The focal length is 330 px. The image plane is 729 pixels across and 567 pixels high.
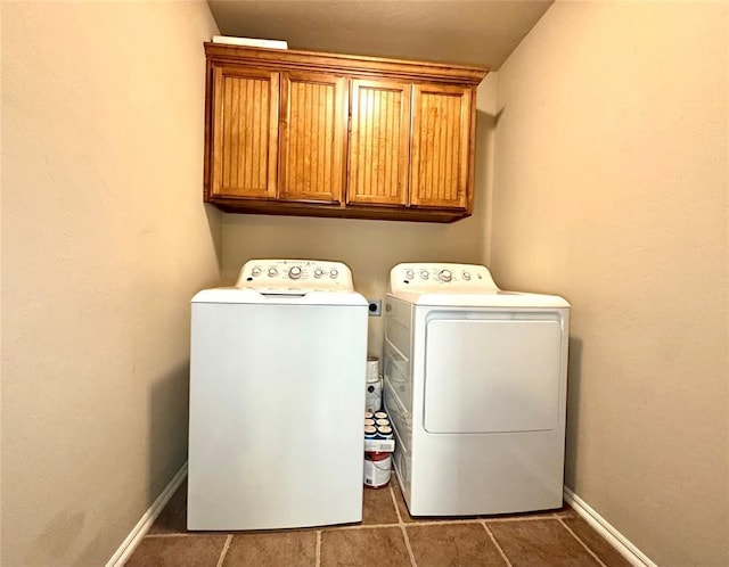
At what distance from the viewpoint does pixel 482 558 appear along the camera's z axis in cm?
111

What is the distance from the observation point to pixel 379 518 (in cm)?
128

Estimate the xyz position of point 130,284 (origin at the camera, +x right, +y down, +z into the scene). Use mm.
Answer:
(-772, 2, 1084)

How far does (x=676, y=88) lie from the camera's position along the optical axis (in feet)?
3.30

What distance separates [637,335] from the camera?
1.11m

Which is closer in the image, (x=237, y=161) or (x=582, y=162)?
(x=582, y=162)

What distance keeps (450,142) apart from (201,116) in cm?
130

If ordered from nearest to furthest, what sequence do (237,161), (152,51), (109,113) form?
1. (109,113)
2. (152,51)
3. (237,161)

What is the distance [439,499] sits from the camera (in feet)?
4.15

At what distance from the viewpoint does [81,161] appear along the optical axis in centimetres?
86

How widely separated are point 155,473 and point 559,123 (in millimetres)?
2281

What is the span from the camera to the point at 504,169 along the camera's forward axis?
6.81 ft

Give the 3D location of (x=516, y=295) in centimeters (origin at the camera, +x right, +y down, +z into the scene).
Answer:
(64, 5, 138)

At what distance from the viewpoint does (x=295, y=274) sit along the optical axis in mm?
1769

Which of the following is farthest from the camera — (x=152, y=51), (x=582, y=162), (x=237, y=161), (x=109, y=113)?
(x=237, y=161)

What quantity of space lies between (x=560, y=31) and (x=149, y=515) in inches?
106

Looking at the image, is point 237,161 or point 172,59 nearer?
point 172,59

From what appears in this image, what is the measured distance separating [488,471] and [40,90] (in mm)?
1763

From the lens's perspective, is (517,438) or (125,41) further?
(517,438)

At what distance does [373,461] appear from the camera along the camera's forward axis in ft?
4.86

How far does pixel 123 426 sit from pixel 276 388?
0.48 m

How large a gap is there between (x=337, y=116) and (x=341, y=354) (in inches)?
50.0

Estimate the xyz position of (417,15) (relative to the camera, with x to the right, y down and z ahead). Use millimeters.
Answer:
(269, -1365, 1673)
